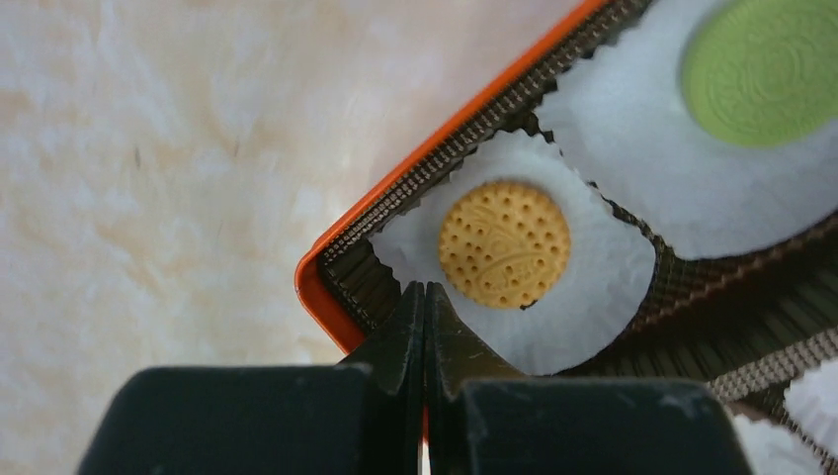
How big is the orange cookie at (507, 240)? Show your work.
True size ≈ 5.0 cm
Endpoints: (458, 290), (550, 198)
Size in pixels = √((550 − 458)² + (290 − 198)²) = 130 px
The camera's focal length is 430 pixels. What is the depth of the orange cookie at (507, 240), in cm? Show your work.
Depth = focal length × true size ÷ size in pixels = 430 × 5.0 ÷ 130 = 16.5 cm
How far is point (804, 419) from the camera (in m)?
0.161
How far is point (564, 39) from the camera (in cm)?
13.3
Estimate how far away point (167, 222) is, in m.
0.208
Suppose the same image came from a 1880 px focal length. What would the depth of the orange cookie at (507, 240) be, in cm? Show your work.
Depth = focal length × true size ÷ size in pixels = 1880 × 5.0 ÷ 130 = 72.3 cm
